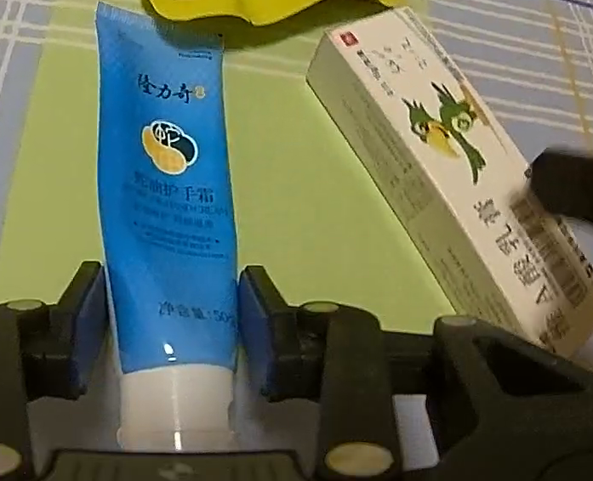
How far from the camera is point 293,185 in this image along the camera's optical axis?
0.658ft

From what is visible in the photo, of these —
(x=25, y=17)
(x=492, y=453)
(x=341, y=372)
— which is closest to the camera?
(x=492, y=453)

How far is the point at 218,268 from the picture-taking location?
0.159m

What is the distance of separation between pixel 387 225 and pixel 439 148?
0.031 m

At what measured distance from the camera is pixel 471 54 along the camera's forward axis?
0.804 ft

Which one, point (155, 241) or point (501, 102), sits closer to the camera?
point (155, 241)

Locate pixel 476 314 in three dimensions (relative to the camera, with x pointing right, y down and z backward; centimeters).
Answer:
(5.6, 2.4, -19.1)

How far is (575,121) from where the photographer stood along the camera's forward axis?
0.249 m

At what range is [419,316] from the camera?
0.197 meters

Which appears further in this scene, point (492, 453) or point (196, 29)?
point (196, 29)

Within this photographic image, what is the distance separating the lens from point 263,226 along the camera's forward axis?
193mm

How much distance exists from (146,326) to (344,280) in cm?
6.9

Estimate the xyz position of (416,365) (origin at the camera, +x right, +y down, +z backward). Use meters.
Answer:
(0.020, 0.021, -0.104)

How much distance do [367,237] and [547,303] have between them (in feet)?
0.201

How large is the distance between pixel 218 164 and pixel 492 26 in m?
0.151

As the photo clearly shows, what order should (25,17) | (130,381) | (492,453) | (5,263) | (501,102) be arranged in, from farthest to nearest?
(501,102) → (25,17) → (5,263) → (130,381) → (492,453)

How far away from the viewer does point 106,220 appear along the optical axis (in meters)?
0.157

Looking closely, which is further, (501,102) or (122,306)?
(501,102)

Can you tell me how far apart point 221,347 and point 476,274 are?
81 mm

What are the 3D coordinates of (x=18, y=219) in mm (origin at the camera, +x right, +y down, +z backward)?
(-79, -4, -171)

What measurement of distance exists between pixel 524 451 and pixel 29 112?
0.561 ft

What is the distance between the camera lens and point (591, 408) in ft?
0.245

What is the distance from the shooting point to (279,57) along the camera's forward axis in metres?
0.217
